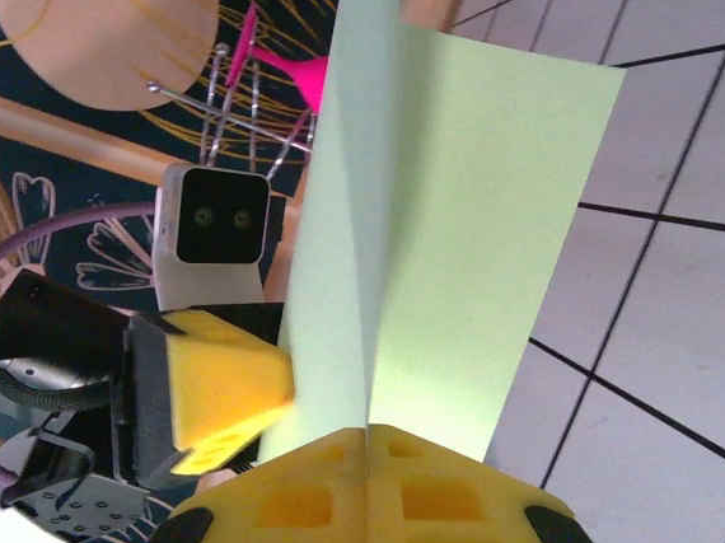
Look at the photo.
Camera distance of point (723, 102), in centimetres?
I'd say 27.3 centimetres.

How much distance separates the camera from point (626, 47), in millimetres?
Looks like 350 millimetres.

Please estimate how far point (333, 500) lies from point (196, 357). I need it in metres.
About 0.087 metres, straight-line.

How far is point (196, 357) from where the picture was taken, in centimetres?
It's roughly 14.2 centimetres from the lens.

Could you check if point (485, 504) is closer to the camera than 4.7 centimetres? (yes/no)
no

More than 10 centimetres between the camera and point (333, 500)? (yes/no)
no

